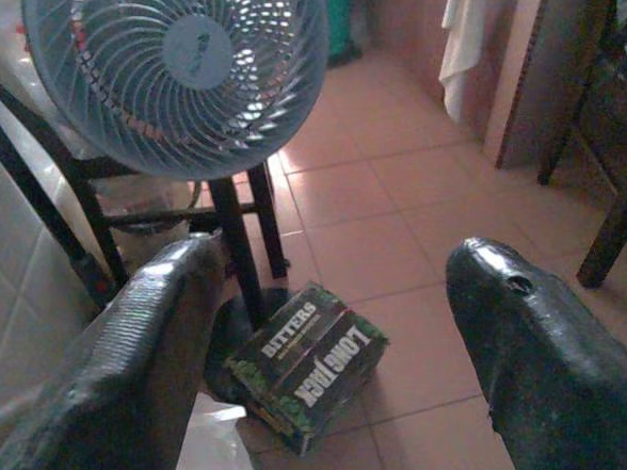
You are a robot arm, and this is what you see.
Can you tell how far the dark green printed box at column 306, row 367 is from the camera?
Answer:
About 70.3 cm
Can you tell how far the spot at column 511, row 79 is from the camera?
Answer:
About 109.8 cm
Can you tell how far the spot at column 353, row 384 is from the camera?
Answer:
About 69.9 cm
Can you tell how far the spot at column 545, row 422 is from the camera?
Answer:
About 6.6 cm
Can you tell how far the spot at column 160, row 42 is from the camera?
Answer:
About 33.8 cm
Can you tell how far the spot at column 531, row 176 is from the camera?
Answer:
About 118.4 cm
